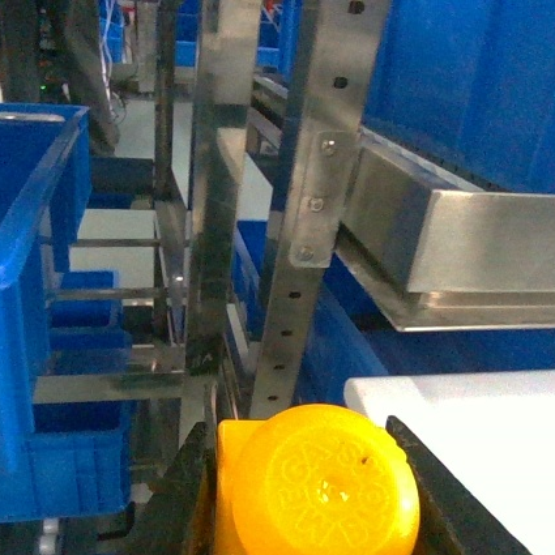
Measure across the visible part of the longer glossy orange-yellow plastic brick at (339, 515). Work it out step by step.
True size ~ 2.8 cm
Endpoints: (217, 515), (419, 515)
Size in pixels = 419 - 217 = 202 px
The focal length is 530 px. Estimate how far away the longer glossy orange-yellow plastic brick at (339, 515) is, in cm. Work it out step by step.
Distance = focal length * true size / size in pixels = 530 * 2.8 / 202 = 7.3 cm
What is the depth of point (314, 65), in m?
0.385
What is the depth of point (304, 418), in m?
0.076
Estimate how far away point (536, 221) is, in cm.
34.1
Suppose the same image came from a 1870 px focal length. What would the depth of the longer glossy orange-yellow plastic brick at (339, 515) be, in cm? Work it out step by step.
Distance = focal length * true size / size in pixels = 1870 * 2.8 / 202 = 25.9 cm
